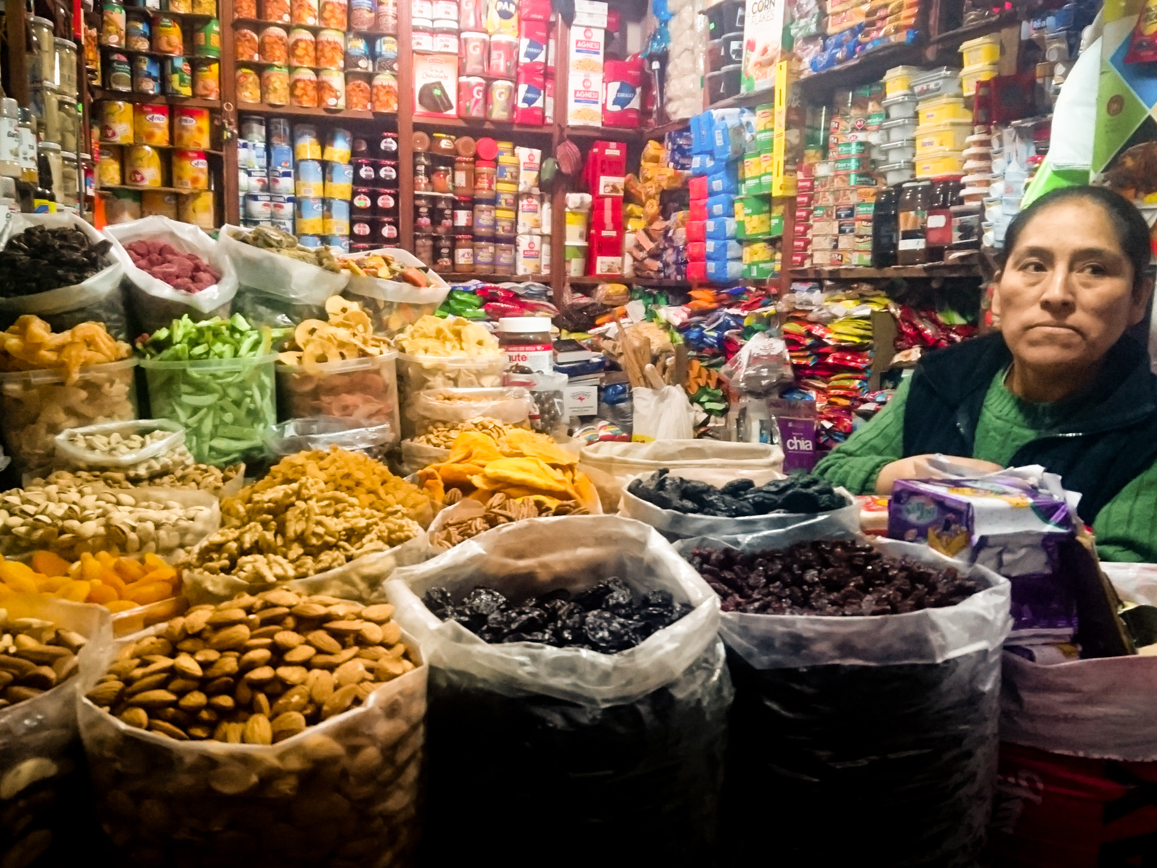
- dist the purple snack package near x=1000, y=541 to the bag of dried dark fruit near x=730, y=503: 28.9cm
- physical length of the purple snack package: 20.4cm
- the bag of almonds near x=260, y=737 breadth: 25.0cm
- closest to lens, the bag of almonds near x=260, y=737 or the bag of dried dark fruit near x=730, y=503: The bag of almonds
